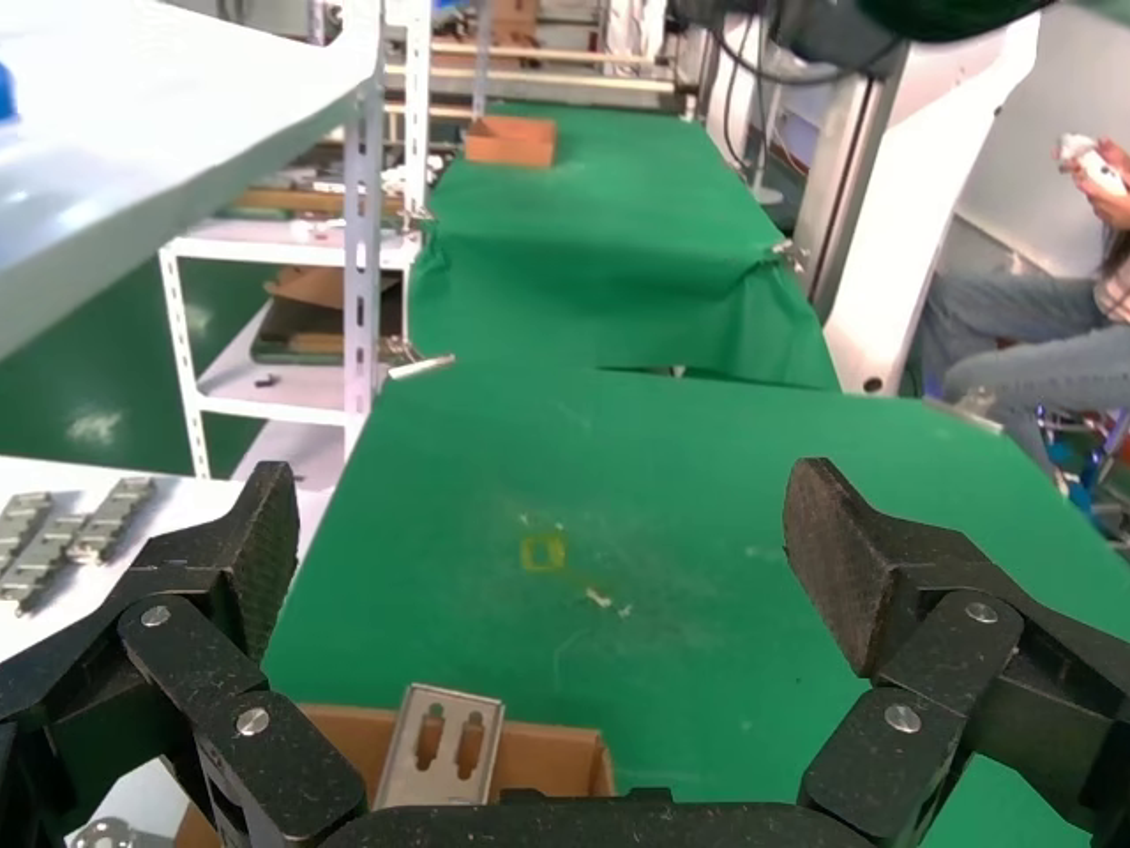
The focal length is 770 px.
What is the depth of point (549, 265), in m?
1.249
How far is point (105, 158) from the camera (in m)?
0.319
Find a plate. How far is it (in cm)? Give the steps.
Pixel: (444, 742)
Edge pixels: (391, 745), (495, 766)
Size in pixels = √((495 - 391)² + (766 - 745)²) = 106 px
Real size ≈ 4.9 cm
Depth = focal length × real size / size in pixels = 770 × 4.9 / 106 = 35.6 cm
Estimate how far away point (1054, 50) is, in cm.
277.4
